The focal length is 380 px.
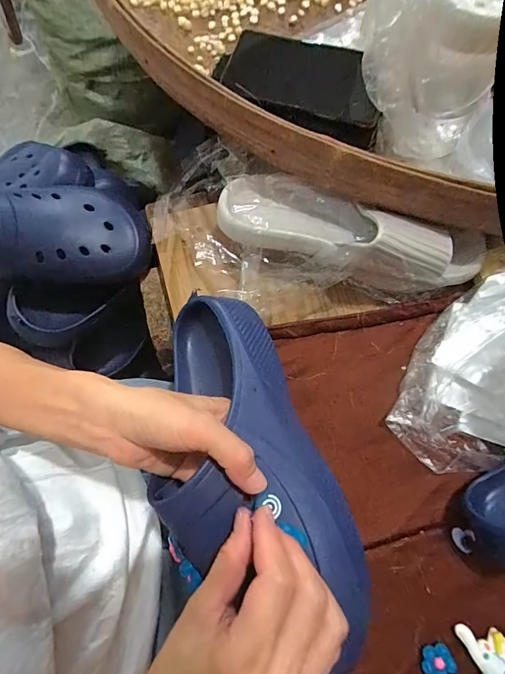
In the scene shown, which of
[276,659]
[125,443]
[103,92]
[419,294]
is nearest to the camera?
[276,659]

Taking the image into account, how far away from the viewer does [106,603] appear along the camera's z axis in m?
0.335

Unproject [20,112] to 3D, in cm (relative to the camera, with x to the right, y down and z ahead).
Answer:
(-86.9, -83.7, 141.0)

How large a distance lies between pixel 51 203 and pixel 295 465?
359mm

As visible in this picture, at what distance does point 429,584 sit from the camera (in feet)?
1.058

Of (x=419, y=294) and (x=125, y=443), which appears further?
(x=419, y=294)

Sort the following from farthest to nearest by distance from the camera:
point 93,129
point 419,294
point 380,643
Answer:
1. point 93,129
2. point 419,294
3. point 380,643

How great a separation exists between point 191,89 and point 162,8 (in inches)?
9.87

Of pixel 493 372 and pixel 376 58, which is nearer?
pixel 376 58

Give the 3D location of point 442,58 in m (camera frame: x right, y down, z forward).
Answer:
(0.161, -0.235, 0.319)

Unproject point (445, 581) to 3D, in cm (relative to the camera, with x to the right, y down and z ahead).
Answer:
(16.5, 20.9, 32.2)

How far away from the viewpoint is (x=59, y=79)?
1057 millimetres

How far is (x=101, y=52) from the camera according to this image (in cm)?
98.6

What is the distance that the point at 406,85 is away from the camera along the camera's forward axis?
1.114 feet

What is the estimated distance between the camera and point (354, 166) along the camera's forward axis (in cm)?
32.1

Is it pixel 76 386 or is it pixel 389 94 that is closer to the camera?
pixel 76 386

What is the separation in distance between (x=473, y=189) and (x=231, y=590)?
33.8 centimetres

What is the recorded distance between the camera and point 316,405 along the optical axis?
36.8cm

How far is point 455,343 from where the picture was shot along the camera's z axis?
36.3 centimetres

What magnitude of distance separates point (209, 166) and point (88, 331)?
0.842 feet

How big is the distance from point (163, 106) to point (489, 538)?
1.249 metres

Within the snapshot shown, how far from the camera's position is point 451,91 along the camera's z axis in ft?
1.115

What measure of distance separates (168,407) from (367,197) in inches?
9.88
